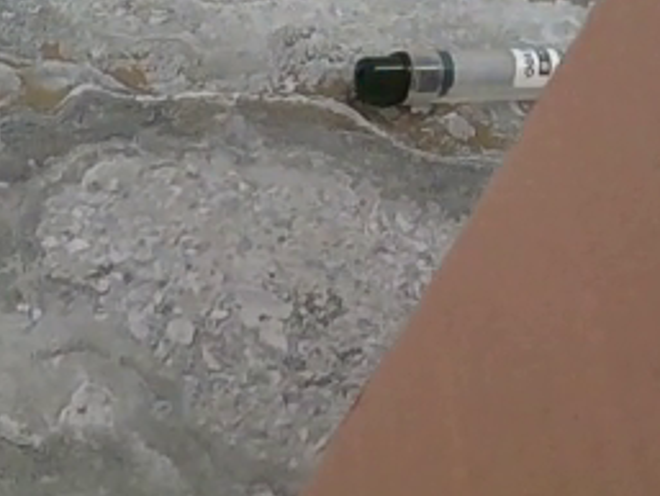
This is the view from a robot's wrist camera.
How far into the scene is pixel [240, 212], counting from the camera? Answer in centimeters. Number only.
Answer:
15.0
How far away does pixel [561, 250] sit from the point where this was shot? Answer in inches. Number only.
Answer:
2.8
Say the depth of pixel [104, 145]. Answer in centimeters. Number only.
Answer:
14.9
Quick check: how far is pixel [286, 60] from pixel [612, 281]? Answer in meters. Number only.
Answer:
0.115
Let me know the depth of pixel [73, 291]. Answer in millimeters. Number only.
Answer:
133
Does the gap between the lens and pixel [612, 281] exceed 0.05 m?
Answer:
Yes
